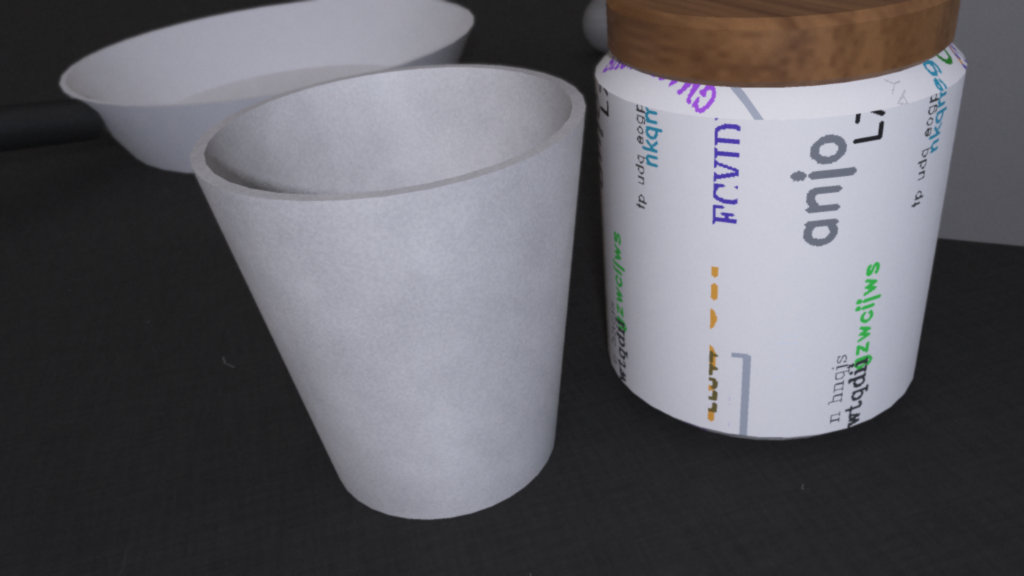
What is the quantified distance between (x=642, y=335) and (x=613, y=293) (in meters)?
0.02

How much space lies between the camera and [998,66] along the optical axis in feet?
0.92

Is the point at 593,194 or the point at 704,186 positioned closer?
the point at 704,186

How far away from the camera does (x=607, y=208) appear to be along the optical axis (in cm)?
22.8

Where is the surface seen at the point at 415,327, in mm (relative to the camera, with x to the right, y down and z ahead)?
(-20, 8, 177)

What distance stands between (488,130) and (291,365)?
0.08 metres

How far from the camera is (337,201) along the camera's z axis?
15.8cm

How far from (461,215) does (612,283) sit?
8.4 centimetres

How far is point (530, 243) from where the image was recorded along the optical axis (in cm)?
17.9

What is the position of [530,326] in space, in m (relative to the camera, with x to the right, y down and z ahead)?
(0.004, 0.009, 0.193)

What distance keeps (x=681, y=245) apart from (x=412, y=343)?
0.07 m

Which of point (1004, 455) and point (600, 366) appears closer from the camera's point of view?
point (1004, 455)

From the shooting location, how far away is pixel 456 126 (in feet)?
0.78

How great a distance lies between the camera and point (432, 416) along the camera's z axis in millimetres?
193

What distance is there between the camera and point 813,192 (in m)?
0.19

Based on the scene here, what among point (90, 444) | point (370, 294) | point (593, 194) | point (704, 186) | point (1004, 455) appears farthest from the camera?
point (593, 194)

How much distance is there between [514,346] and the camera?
0.629 feet
